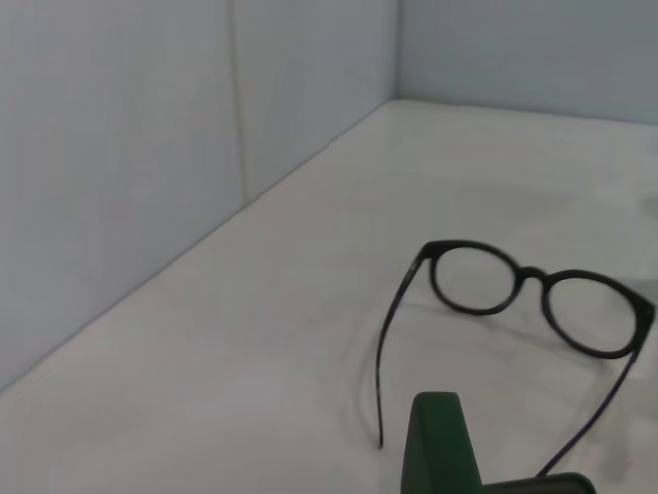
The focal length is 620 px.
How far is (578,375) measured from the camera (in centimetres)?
38.0

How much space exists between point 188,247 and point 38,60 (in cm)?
20.5

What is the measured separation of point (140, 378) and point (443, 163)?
0.414 metres

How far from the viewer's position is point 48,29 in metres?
0.356

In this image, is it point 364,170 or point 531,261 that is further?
point 364,170

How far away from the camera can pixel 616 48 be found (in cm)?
73.6

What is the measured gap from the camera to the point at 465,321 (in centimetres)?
42.9

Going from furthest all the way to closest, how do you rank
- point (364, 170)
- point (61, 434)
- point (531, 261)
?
1. point (364, 170)
2. point (531, 261)
3. point (61, 434)

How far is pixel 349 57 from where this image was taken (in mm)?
733

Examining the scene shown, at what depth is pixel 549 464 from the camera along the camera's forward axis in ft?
1.062

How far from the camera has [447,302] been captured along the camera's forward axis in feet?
1.467

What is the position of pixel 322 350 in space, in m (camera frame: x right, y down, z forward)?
(0.000, 0.066, 0.408)

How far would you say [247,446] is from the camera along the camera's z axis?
0.340 meters

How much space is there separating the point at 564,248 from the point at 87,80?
0.376 metres

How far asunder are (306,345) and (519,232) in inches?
9.12

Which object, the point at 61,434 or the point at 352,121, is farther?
the point at 352,121

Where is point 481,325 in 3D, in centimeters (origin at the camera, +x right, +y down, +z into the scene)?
(10.8, 5.1, 42.5)
